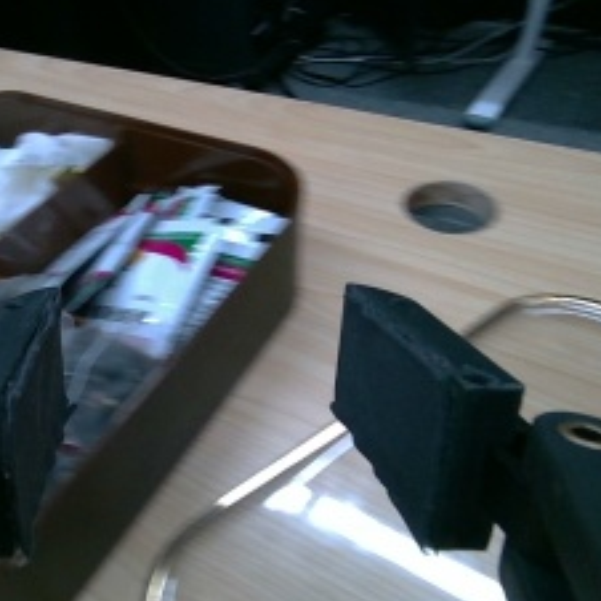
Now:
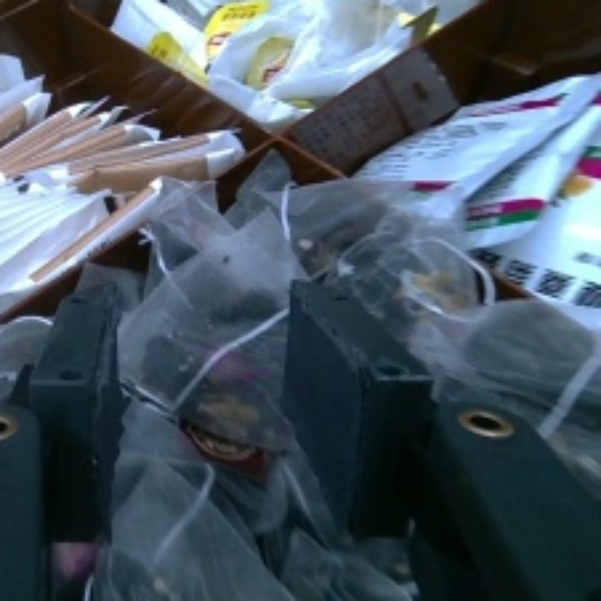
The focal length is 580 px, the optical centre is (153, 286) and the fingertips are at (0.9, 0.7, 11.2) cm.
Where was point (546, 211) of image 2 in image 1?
[119, 275]
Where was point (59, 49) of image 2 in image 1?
out of view
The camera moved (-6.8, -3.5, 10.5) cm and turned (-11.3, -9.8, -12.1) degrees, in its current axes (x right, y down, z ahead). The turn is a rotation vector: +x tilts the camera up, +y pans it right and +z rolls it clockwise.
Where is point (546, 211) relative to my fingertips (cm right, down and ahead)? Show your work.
Match in image 1: (119, 275)
Lens distortion: small
Without the rotation = (119, 275) rotated by (11.3, 9.8, 12.1) degrees = (234, 162)
Parallax in x = 234 - 546 = -312 px
Pixels from centre = 234 - 153 = 81 px
Depth = (focal length × move right - pixels from centre × move ahead) / parallax = (580 × (-6.8) - 81 × 10.5) / (-312) = (-3944 - 850.5) / (-312) = -4794.5 / (-312) = 15.4 cm
Right of the camera = (x - centre x) × depth / focal length = (546 - 153) × 15.4 / 580 = 10.4 cm
Down from the camera = (y - centre y) × depth / focal length = (211 - 286) × 15.4 / 580 = -2.0 cm
From the fingertips = (right, down, depth) - fingertips = (10.4, -2.0, 15.4) - (0.9, 0.7, 11.2) = (9.5, -2.7, 4.2) cm
If I closed now, would that point be between the fingertips? no
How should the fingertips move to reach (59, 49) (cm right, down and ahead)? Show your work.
Match in image 1: out of view, so can't triangulate
Depth ≈ 24.4 cm
Right of the camera = (x - centre x) × depth / focal length = (59 - 153) × 24.4 / 580 = -4.0 cm
Down from the camera = (y - centre y) × depth / focal length = (49 - 286) × 24.4 / 580 = -10.0 cm
From the fingertips = (right, down, depth) - fingertips = (-4.0, -10.0, 24.4) - (0.9, 0.7, 11.2) = (-4.9, -10.7, 13.2) cm
If I closed now, would that point be between the fingertips? no
